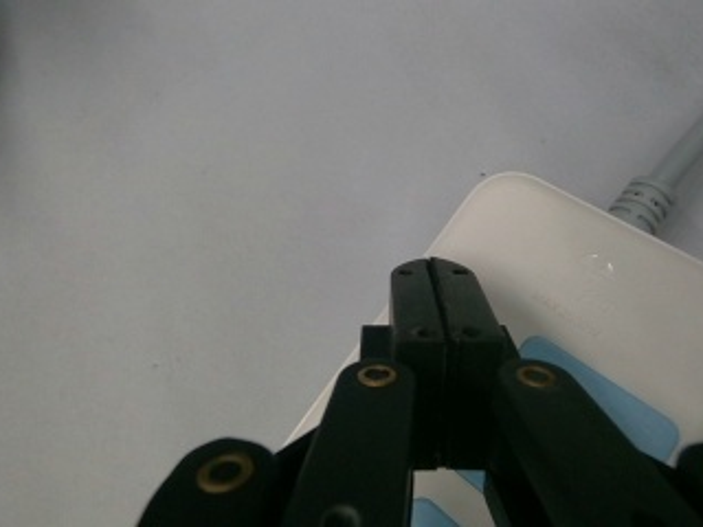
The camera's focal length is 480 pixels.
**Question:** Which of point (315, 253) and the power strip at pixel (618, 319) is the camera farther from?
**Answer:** Point (315, 253).

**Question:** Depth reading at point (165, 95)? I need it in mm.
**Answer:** 206 mm.

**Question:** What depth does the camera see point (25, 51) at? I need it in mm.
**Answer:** 249 mm.

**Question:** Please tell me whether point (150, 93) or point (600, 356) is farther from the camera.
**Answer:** Point (150, 93).

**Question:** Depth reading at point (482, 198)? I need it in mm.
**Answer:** 116 mm.

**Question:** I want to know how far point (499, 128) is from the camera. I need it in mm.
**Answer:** 151 mm.

